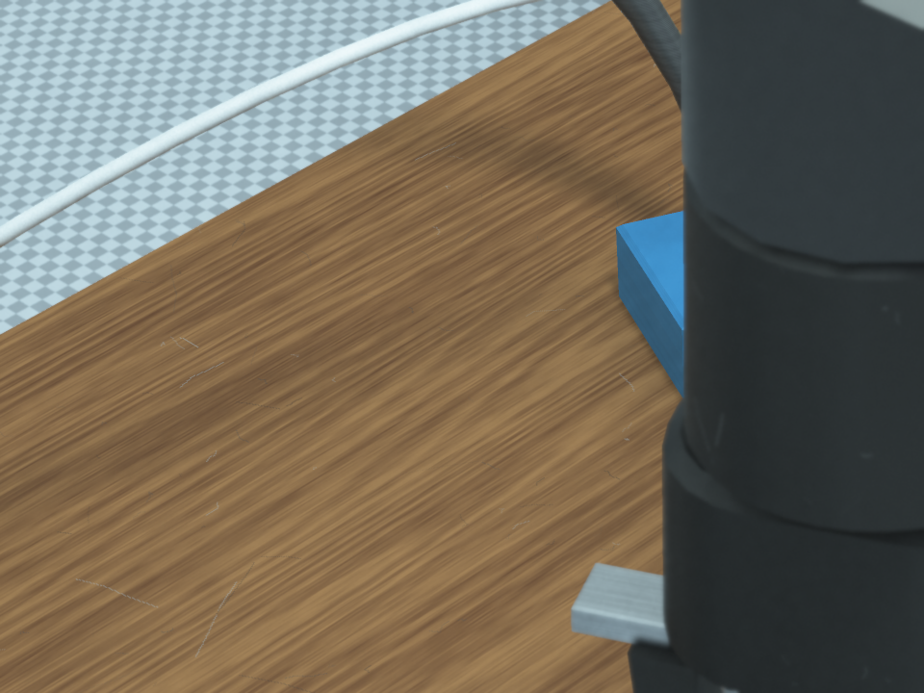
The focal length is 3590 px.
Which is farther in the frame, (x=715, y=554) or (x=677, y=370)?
(x=677, y=370)

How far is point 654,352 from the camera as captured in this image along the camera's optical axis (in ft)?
4.203

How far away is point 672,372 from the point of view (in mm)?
1265

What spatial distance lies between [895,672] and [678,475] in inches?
1.88

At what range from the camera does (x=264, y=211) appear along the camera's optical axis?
1.377 meters

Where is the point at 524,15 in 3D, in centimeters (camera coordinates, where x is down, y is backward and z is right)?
(-30.0, -325.4, 5.6)

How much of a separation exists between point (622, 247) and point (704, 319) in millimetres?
729

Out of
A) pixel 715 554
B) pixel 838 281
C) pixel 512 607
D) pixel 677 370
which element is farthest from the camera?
pixel 677 370

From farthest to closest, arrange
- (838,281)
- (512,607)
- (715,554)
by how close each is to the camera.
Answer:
1. (512,607)
2. (715,554)
3. (838,281)

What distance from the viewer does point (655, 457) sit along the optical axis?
123.5cm

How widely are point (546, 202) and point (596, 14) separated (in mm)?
141

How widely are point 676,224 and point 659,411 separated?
7.5 cm

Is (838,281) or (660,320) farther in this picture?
(660,320)

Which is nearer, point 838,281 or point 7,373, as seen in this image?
point 838,281

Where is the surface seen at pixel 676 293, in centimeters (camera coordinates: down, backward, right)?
(-1.9, -125.5, 7.5)

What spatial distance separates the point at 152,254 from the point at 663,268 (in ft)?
0.683

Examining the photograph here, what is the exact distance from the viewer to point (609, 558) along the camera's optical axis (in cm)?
119.2

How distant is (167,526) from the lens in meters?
1.220

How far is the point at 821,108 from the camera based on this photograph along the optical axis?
524 millimetres

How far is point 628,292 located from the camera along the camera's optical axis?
129.8 cm

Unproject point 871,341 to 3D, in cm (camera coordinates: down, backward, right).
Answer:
(-0.1, -54.5, 6.2)

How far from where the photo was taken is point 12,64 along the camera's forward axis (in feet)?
10.625

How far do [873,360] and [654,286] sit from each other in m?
0.716
